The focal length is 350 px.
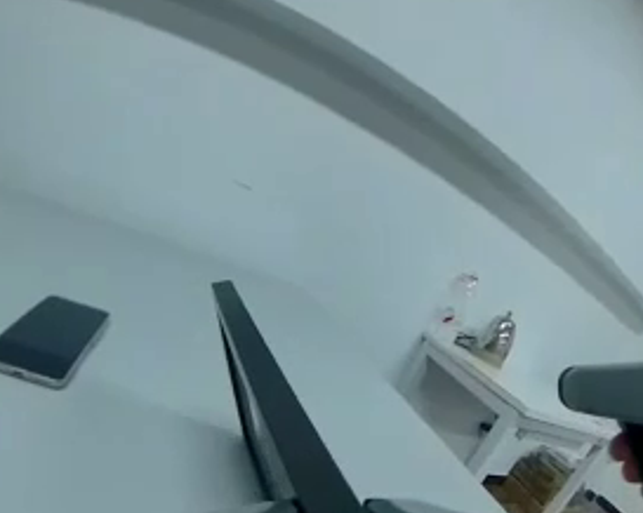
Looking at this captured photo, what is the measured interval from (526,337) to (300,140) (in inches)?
53.34

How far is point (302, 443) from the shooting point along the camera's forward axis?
0.101 metres

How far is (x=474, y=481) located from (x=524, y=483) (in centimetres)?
197.2

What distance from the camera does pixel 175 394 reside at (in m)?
0.307

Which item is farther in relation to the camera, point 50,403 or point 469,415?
point 469,415

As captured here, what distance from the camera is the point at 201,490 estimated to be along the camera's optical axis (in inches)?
8.03

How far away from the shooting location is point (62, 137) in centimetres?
89.9

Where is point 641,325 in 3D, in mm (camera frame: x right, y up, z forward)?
(2153, -362, 1863)

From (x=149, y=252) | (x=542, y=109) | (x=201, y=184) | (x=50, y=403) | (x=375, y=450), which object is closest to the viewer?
(x=50, y=403)

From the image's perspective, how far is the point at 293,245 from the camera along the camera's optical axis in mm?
1149

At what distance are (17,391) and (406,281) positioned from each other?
3.966 ft

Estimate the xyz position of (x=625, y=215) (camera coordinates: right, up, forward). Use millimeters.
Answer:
(1421, 261, 1398)

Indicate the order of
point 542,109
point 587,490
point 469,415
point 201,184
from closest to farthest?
point 201,184, point 542,109, point 469,415, point 587,490

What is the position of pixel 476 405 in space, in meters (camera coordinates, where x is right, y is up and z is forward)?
(0.764, -0.706, 1.528)

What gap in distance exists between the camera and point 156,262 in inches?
27.96

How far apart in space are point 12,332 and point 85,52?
971mm

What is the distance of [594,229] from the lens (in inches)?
53.00

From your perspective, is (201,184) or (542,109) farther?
(542,109)

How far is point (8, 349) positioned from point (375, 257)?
1.098 m

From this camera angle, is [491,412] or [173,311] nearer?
[173,311]

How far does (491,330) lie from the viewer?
4.399 ft

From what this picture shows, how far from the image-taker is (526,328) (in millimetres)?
1526

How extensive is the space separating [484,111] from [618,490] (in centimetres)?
305.0
